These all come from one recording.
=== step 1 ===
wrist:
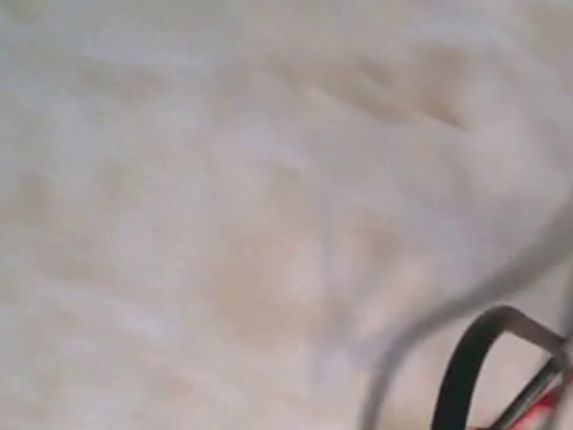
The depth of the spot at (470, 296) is 25.0cm.
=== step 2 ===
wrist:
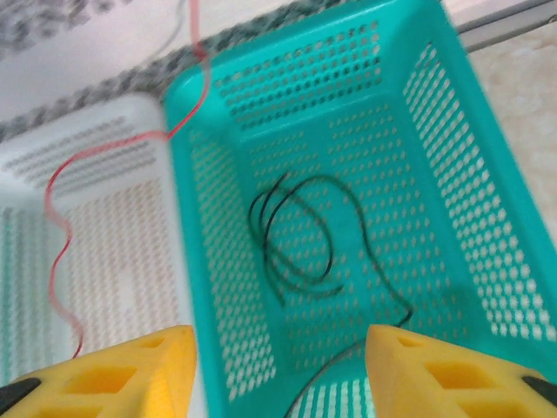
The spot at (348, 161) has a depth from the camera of 37.6cm.
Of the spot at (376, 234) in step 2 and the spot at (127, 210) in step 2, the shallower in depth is the spot at (376, 234) in step 2.
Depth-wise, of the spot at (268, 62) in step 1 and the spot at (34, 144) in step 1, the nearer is the spot at (268, 62) in step 1.
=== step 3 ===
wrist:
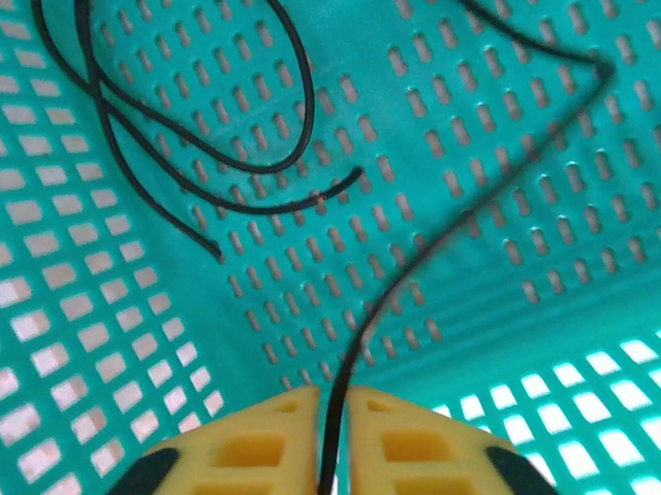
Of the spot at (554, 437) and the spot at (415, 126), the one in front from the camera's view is the spot at (554, 437).
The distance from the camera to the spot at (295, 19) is 13.8cm.
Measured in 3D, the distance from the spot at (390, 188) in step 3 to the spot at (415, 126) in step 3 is 2.3cm.
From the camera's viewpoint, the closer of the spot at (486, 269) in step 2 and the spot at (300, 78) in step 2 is the spot at (486, 269) in step 2.
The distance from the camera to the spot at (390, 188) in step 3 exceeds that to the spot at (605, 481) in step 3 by 4.5cm.
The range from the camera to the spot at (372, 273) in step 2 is 34.4cm.
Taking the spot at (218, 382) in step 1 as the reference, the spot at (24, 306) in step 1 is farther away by 6.2cm.
